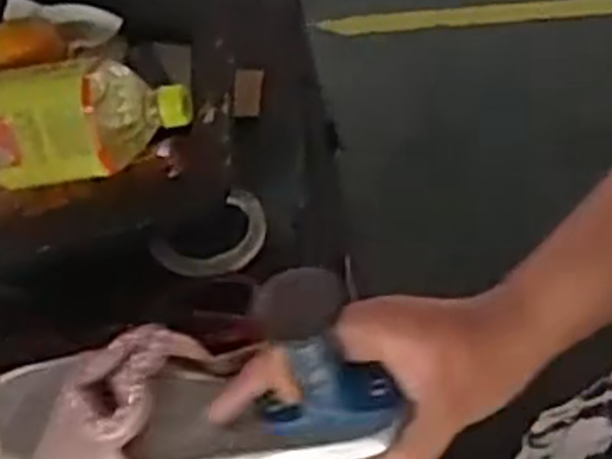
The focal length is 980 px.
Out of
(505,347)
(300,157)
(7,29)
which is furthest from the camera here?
(300,157)

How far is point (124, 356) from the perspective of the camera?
0.57 m

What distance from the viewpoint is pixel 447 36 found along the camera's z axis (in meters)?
2.03

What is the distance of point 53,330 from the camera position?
2.748ft

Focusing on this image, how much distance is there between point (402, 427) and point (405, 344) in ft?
0.15

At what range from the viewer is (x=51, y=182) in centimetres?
76.2

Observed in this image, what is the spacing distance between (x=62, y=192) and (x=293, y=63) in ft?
1.07

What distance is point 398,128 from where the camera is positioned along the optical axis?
2252 millimetres

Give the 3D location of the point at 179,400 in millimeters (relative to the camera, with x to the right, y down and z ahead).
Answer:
(-68, 92, 550)

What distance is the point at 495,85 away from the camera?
2.16m

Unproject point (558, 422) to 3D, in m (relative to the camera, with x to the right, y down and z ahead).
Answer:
(0.200, 0.152, 0.769)

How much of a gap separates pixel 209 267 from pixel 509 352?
0.42 metres

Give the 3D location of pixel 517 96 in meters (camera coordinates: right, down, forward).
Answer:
(0.478, -0.301, 2.174)

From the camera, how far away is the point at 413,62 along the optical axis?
209.3 cm

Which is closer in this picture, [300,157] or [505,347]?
[505,347]

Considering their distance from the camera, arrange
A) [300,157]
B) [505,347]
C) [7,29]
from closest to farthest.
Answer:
1. [505,347]
2. [7,29]
3. [300,157]

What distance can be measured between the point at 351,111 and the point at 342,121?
0.05m

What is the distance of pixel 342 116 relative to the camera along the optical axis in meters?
2.21

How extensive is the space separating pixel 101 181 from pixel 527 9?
1.40 metres

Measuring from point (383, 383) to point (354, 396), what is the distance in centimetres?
1.6

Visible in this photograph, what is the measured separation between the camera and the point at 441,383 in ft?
1.63

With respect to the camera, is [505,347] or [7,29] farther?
[7,29]
